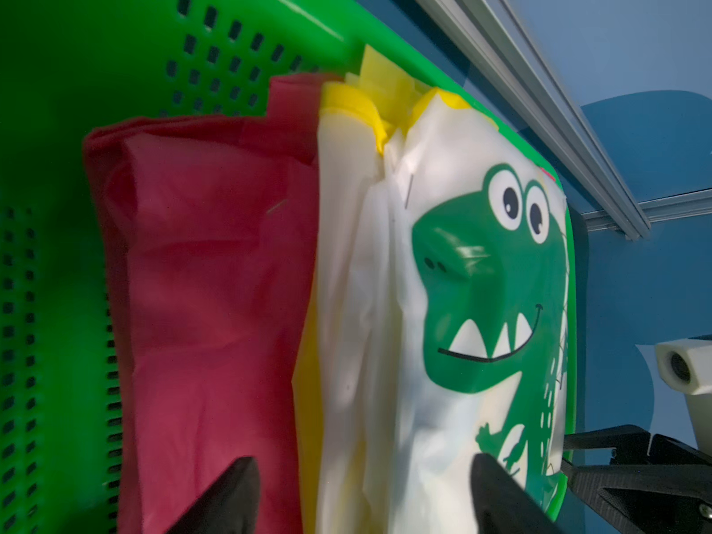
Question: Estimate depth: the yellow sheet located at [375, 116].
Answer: Approx. 10.0 cm

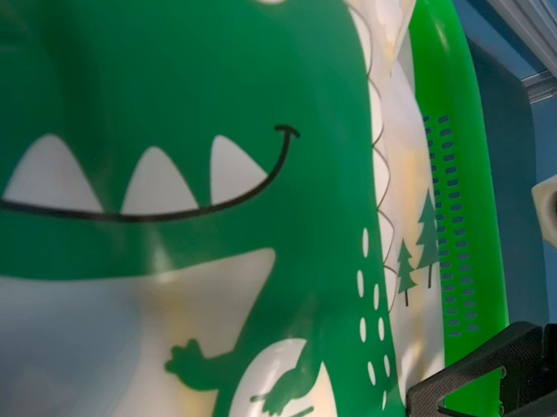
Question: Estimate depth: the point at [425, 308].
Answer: Approx. 17.8 cm

